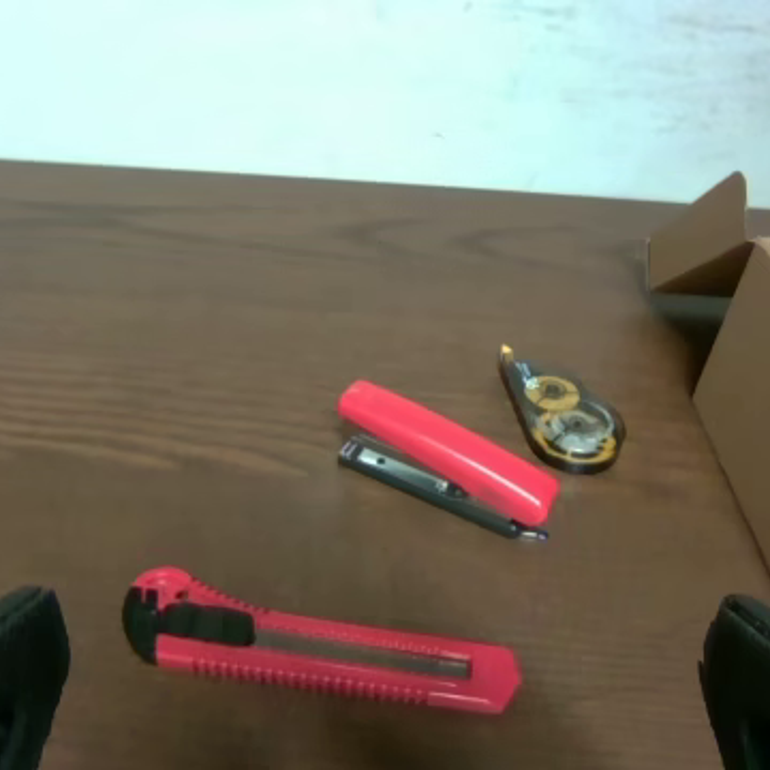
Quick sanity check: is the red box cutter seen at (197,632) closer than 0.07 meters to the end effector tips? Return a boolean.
False
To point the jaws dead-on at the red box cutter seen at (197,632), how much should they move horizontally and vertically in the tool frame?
0.065 meters to the left; 0.114 meters down
